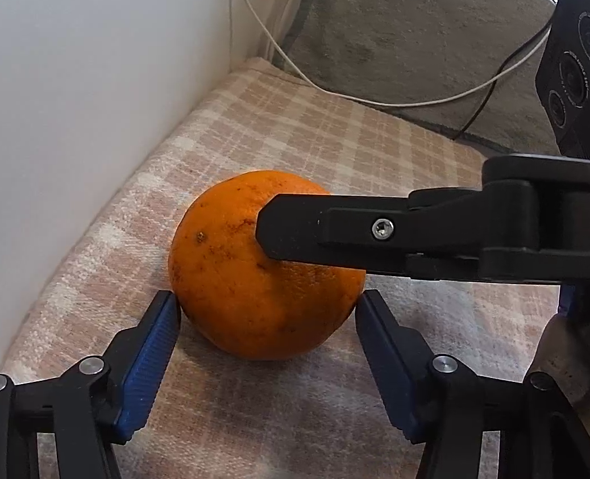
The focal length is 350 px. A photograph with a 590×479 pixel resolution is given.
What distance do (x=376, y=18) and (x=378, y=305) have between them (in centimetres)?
29.4

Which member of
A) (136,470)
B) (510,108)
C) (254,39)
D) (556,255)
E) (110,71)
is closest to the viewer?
(556,255)

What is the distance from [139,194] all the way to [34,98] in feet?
0.296

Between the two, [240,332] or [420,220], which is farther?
[240,332]

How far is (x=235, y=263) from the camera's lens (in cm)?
10.4

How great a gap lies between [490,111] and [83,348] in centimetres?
39.8

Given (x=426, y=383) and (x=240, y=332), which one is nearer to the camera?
(x=426, y=383)

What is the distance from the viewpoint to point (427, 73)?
0.309 metres

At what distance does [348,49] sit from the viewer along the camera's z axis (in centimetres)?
30.9

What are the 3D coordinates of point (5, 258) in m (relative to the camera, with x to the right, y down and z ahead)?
(-0.097, 0.009, 0.089)

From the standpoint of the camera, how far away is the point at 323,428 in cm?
12.1

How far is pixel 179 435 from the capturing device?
10.4 cm

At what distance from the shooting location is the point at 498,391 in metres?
0.070

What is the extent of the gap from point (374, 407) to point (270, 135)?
7.21 inches

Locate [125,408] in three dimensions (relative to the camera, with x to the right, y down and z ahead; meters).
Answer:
(-0.036, 0.039, 0.065)

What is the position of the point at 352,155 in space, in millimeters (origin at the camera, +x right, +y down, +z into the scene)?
(43, -62, 251)

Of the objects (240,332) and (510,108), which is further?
(510,108)

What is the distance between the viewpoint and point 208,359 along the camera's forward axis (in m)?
0.126

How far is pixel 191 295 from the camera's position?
0.350ft

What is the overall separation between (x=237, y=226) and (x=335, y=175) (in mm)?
134

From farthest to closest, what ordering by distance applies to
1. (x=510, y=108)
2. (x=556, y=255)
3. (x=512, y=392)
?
(x=510, y=108) → (x=512, y=392) → (x=556, y=255)

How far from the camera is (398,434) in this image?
126mm

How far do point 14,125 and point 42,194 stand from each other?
33 millimetres
